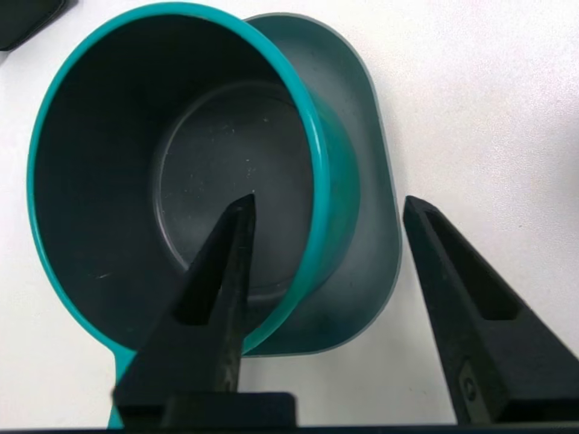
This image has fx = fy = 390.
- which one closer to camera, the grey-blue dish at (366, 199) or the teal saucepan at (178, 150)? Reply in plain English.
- Measured from the camera, the closer of the grey-blue dish at (366, 199) and the teal saucepan at (178, 150) is the grey-blue dish.
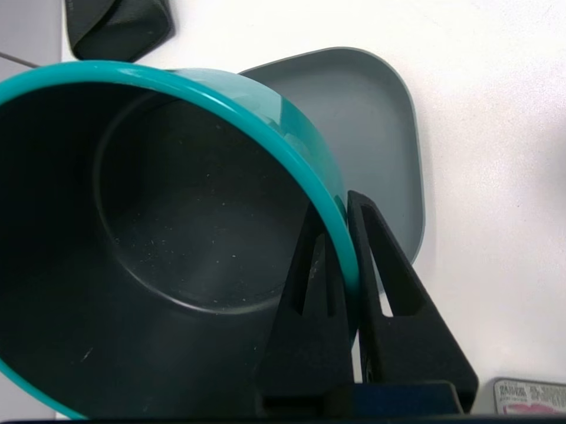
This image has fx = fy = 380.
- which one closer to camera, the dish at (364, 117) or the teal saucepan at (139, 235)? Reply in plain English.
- Measured from the camera, the closer of the dish at (364, 117) and the teal saucepan at (139, 235) is the teal saucepan.
